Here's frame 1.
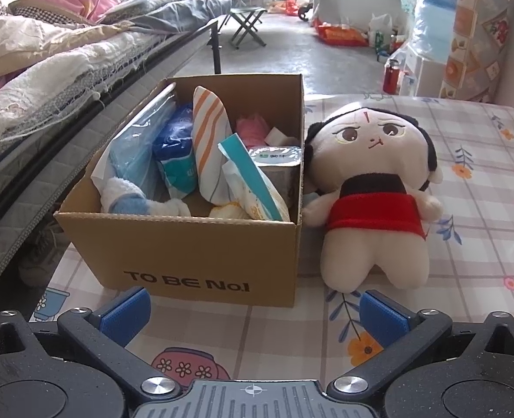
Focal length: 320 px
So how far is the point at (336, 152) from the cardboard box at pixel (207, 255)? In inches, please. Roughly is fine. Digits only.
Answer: 6
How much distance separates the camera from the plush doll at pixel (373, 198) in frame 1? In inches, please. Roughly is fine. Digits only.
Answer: 11
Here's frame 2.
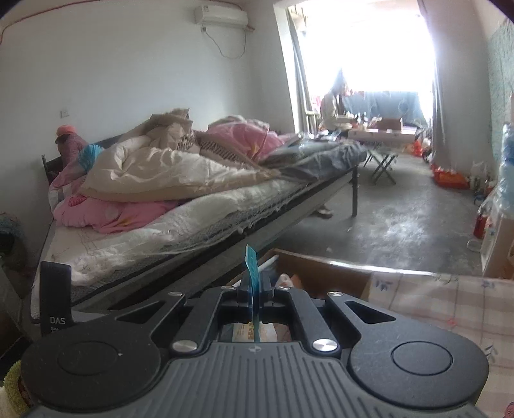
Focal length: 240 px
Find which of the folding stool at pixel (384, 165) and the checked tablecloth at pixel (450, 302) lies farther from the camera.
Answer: folding stool
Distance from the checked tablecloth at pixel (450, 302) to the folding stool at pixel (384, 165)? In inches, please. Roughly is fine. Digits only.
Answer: 78
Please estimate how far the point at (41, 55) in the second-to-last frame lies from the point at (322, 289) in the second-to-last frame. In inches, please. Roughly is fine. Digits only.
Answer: 28
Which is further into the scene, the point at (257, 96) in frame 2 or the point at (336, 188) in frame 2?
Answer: point at (257, 96) in frame 2
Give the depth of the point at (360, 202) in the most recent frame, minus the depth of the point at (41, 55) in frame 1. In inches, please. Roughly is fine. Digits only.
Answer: 48
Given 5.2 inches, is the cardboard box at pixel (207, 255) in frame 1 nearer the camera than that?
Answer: No
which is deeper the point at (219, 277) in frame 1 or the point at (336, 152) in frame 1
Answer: point at (336, 152) in frame 1
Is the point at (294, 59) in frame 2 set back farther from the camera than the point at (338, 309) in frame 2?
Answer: Yes
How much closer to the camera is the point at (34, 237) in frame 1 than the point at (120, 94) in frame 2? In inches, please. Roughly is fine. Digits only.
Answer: 43
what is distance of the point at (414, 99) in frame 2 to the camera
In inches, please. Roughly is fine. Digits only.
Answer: 105
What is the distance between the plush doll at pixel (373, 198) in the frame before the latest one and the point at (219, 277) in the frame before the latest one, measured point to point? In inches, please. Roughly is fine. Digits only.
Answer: 6
